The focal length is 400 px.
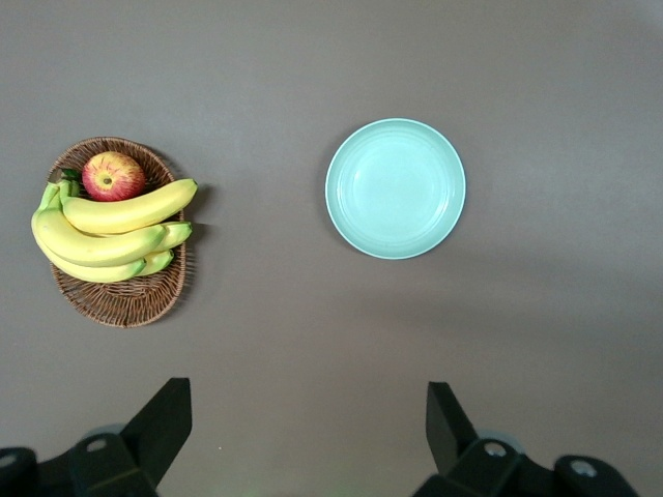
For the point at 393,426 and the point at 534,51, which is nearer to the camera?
the point at 534,51

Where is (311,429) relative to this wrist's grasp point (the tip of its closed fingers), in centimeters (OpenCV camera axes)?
(-2.9, 23.0, 49.8)

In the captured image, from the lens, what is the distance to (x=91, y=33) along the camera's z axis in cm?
56.6

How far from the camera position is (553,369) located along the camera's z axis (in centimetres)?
63.7

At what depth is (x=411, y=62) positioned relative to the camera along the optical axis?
565mm

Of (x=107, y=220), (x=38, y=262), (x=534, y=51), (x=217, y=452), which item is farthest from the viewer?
(x=217, y=452)

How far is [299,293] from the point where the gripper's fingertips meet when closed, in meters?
0.462

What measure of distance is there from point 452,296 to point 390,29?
0.400m

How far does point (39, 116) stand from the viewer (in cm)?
58.6

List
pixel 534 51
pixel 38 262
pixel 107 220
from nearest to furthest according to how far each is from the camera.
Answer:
pixel 107 220 → pixel 534 51 → pixel 38 262

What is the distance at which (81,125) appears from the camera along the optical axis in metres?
0.588

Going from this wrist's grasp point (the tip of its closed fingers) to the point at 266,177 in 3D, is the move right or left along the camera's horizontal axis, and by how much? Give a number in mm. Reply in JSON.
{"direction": "left", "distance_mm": 91}

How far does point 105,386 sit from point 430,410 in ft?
2.230

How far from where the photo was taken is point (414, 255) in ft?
1.923

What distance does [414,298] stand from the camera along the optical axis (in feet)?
2.039

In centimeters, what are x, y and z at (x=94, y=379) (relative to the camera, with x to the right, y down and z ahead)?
(-39.6, 20.9, 65.6)

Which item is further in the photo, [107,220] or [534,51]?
[534,51]

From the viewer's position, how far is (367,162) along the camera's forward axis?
58.5 centimetres

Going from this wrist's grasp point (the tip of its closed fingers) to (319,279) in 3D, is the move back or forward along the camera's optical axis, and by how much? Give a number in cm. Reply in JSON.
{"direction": "forward", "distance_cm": 45.5}

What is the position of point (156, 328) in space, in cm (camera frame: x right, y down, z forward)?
(-28.4, 12.1, 63.9)

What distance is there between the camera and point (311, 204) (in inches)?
23.67

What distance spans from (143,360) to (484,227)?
1.899 ft

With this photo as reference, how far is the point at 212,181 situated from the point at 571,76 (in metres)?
0.538

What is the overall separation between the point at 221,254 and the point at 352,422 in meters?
0.348

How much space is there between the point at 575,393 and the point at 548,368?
0.065 m

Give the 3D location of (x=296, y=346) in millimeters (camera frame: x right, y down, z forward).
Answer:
(-60, 149, 639)

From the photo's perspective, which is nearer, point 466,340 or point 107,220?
point 107,220
